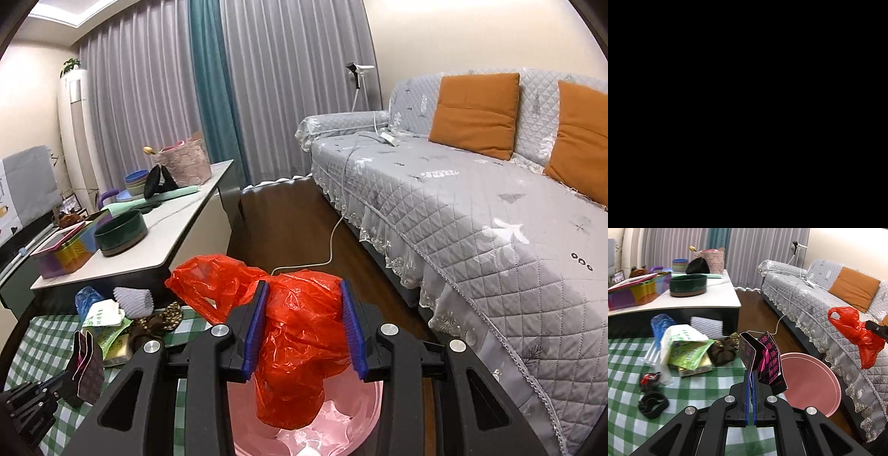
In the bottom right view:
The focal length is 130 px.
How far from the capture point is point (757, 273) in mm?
2022

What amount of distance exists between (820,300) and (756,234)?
1.800 meters

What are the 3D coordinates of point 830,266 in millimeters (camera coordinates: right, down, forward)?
(1063, -986, 1177)

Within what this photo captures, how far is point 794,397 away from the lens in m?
0.497

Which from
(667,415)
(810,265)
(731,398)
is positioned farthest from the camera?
(810,265)

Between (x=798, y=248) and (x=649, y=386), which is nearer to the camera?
(x=649, y=386)

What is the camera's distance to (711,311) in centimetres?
33.5

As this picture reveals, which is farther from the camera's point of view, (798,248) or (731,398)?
(798,248)

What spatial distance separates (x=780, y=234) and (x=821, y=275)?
1.097 m

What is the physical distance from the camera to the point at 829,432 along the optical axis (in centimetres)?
4.6

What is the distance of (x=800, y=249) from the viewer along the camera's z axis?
1613 millimetres

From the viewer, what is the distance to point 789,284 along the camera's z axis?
3.273 feet

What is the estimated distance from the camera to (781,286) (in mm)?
1122

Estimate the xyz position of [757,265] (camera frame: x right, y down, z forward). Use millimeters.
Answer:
(156, -1327, 1925)

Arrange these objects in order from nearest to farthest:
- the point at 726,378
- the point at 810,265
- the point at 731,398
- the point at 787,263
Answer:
the point at 731,398, the point at 726,378, the point at 810,265, the point at 787,263

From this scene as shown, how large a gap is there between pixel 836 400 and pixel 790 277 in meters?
1.590

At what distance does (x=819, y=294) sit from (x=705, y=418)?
1.003 metres

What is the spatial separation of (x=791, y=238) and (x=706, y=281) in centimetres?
223.1

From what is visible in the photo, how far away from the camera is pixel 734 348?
13.23 inches

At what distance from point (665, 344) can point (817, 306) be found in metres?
0.799

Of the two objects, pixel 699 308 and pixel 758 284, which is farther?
pixel 758 284

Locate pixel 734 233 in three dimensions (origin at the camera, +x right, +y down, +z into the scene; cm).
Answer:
(-24.3, -175.4, 148.9)

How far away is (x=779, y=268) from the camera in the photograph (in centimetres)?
149.3
